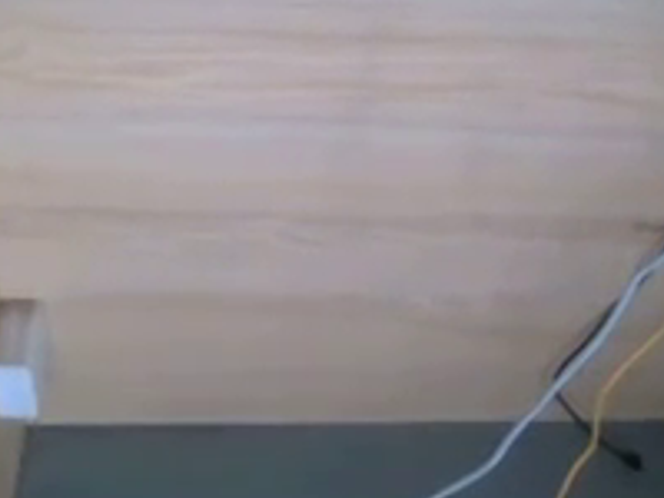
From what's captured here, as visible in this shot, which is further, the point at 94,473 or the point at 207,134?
the point at 94,473

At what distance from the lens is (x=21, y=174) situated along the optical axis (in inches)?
37.10

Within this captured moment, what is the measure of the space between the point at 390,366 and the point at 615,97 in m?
0.383

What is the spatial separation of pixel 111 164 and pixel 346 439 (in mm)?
440

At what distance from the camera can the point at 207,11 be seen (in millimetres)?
847

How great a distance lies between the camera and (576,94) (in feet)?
3.068

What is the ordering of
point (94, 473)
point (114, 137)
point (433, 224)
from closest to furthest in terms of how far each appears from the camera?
point (114, 137) < point (433, 224) < point (94, 473)

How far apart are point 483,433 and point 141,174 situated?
1.666 feet

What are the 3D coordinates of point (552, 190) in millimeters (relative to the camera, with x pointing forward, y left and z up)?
(1010, -199, 49)

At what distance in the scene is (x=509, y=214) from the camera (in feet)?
3.368

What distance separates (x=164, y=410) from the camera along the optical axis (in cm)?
118.8

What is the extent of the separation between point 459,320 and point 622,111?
0.285m

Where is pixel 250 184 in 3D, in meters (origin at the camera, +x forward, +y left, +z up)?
(0.972, 0.070, 0.053)

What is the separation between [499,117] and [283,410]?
431 mm

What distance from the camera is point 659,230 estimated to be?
1.058 m

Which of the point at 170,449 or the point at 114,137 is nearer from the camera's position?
the point at 114,137

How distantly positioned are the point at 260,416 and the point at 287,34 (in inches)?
19.34

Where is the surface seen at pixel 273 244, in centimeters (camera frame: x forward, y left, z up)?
(102.9, 5.2, 0.1)

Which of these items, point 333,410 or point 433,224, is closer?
point 433,224

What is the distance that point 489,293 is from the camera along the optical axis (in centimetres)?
110.2

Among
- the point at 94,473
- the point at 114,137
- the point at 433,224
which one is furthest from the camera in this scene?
the point at 94,473

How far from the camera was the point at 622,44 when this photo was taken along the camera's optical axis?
902 mm

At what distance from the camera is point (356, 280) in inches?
42.27
